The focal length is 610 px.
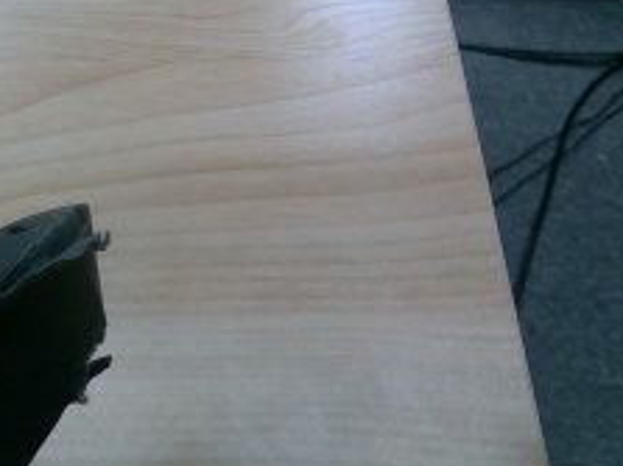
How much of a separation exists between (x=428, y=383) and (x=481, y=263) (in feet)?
0.105

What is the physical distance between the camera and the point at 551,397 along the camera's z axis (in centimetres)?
74.1

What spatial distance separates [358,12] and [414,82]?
3.7 centimetres

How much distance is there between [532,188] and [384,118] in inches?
32.24

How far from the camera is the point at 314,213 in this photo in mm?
147

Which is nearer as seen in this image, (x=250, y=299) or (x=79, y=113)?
(x=250, y=299)

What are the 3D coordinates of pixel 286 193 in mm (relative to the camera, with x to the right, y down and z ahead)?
(-6, -10, 151)

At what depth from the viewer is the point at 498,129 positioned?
98.8cm

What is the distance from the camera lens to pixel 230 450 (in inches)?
4.61

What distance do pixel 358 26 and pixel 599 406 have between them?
695 millimetres

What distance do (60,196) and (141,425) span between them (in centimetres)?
6.3

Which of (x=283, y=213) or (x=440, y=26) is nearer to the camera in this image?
(x=283, y=213)

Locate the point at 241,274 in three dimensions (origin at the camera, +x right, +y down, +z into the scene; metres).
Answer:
(-0.015, 0.009, 0.138)

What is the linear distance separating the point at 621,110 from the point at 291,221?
103.4 cm

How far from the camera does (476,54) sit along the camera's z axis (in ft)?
3.581

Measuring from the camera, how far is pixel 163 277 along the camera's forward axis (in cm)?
13.8

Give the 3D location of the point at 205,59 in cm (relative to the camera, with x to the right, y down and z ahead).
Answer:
(-3.2, -5.2, 18.0)

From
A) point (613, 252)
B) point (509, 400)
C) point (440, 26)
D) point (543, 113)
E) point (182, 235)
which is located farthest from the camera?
point (543, 113)

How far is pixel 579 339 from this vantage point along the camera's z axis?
30.71 inches

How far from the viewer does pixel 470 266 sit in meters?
0.138

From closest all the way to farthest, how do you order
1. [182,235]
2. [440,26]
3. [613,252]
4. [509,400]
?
1. [509,400]
2. [182,235]
3. [440,26]
4. [613,252]

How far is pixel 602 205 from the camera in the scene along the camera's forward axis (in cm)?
89.5
